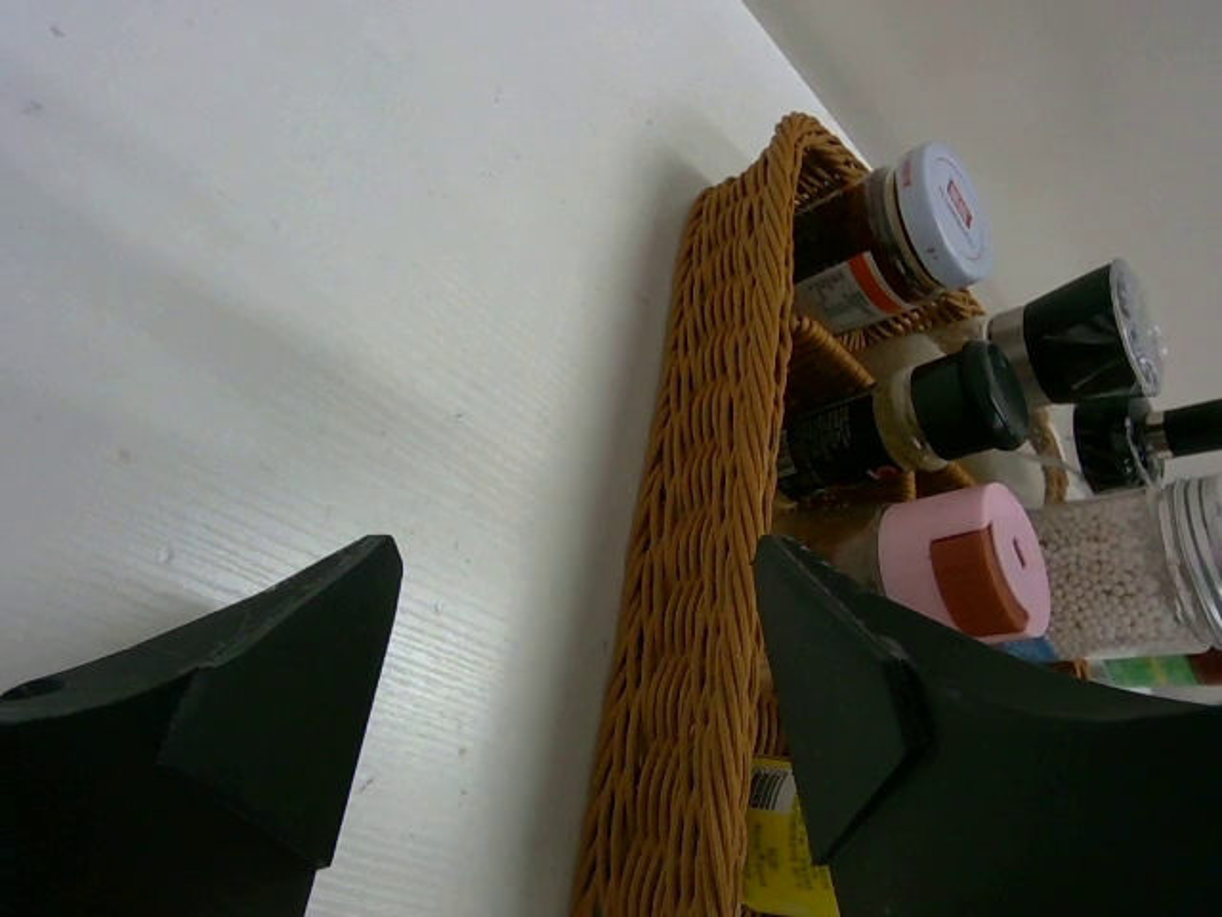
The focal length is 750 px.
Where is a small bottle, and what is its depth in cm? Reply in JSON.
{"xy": [957, 405], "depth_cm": 25.3}
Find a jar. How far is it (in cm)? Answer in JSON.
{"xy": [898, 239], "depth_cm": 29.8}
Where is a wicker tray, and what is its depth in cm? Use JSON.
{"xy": [690, 711], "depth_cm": 21.5}
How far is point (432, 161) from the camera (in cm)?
25.8
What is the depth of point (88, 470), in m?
0.167
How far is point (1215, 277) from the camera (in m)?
0.589
